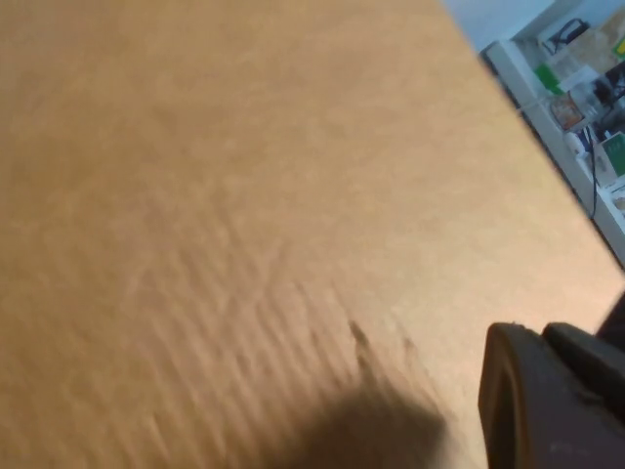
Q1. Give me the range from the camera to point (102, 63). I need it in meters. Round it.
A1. Approximately 0.12 m.

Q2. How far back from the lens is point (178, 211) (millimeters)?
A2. I'd say 116 mm.

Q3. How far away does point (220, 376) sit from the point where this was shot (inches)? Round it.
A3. 4 in, roughly.

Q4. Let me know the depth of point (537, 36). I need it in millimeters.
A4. I'd say 2059 mm.

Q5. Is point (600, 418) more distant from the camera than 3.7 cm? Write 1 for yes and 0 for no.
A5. 1

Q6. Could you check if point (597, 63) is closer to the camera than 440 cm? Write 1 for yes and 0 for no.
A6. 1

